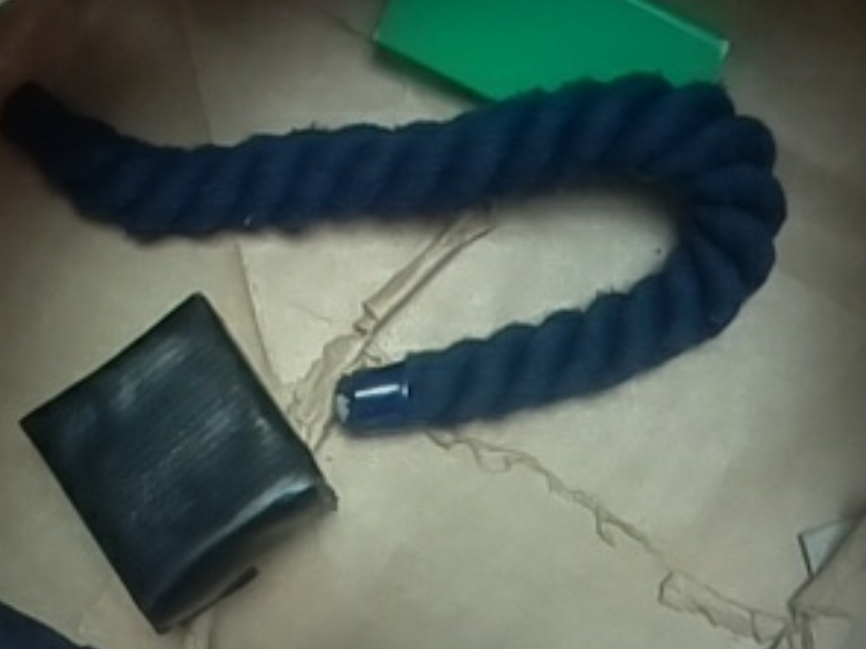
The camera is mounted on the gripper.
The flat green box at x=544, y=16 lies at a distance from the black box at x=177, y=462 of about 0.105 m.
